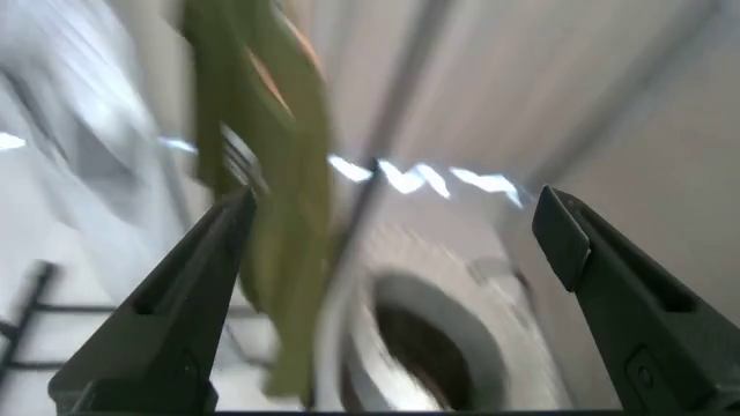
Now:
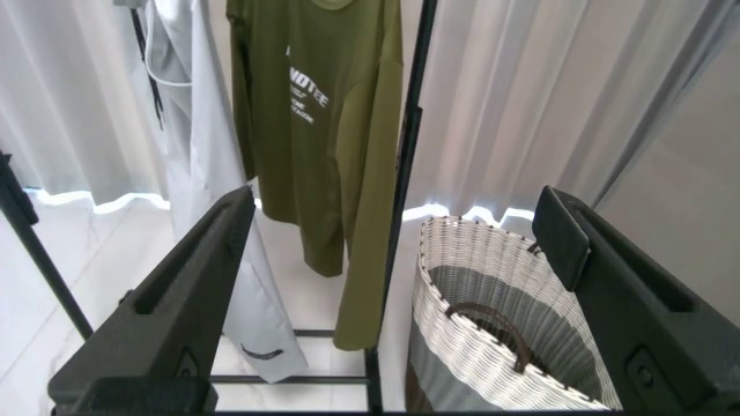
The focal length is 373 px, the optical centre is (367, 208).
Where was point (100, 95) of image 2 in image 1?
out of view
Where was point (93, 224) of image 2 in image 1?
[2, 180]
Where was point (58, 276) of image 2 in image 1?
out of view
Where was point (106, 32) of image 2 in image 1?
out of view
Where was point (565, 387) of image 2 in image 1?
out of view
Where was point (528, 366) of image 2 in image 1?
out of view
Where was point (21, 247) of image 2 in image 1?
out of view
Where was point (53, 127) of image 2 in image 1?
out of view
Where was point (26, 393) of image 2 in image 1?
out of view
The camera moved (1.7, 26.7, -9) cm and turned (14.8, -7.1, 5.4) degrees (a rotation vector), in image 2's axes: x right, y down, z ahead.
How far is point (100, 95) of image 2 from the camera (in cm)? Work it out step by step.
Match in image 1: out of view, so can't triangulate
Depth by eye ≈ 128.6 cm
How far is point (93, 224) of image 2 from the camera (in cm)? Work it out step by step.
Match in image 1: (2, 180)
Lens distortion: too large to triangulate
Depth by eye ≈ 134.6 cm
